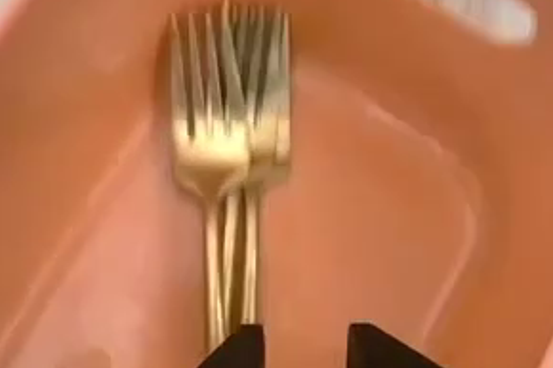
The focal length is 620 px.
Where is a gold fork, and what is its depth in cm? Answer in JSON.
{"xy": [208, 107], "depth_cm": 18.2}
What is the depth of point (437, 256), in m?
0.198
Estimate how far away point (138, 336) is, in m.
0.187
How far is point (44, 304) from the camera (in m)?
0.186
